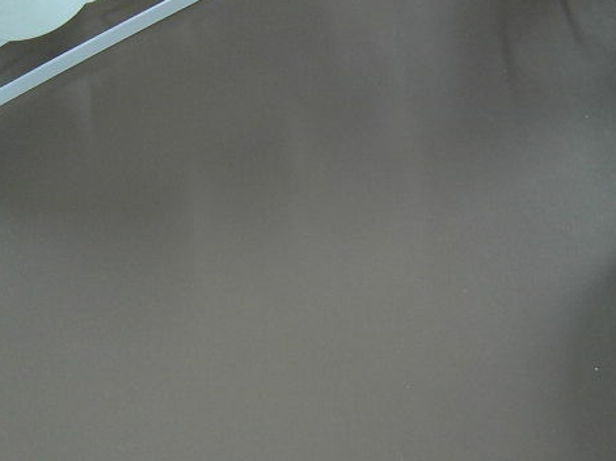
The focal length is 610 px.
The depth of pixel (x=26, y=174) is 35.8 centimetres.
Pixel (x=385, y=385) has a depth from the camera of 34.7 centimetres.
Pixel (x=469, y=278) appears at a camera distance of 36.1 centimetres.
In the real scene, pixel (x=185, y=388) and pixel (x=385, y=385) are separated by 11.4 centimetres, point to point.
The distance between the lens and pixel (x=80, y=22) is 37.6 centimetres.
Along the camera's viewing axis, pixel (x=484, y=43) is 38.9 centimetres out.
